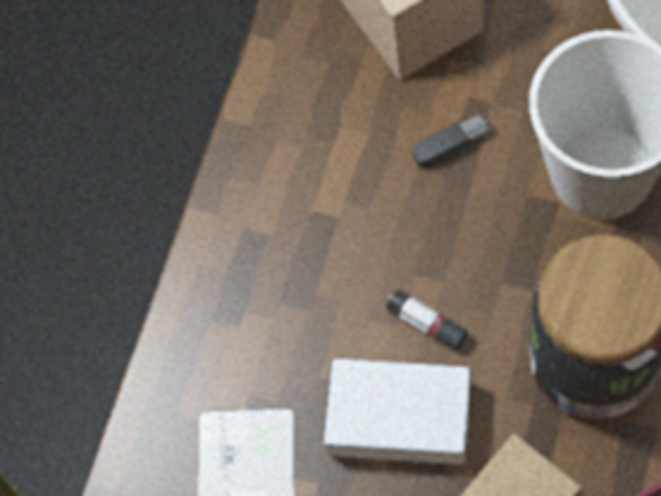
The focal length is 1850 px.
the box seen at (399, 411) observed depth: 106.4 centimeters.
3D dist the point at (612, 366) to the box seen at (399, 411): 13.8 centimeters.
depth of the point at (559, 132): 112.5 centimeters.
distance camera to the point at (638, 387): 103.1 centimeters.
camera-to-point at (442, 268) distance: 112.3 centimeters.
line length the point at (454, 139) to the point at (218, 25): 80.1 centimeters.
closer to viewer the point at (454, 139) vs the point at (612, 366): The point at (612, 366).
